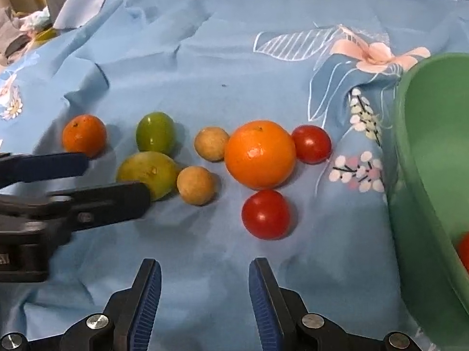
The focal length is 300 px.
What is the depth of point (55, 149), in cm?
26.3
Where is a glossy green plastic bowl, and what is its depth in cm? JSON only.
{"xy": [457, 165], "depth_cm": 15.4}
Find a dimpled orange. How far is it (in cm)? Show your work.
Pixel: (260, 152)
Edge pixels: (224, 154), (295, 154)
Size in pixels = 295 − 224 = 71 px
Real size ≈ 4.5 cm
Depth = focal length × real size / size in pixels = 300 × 4.5 / 71 = 19.0 cm
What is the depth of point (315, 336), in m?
0.07
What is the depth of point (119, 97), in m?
0.31
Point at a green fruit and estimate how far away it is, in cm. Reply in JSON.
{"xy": [154, 170], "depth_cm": 19.2}
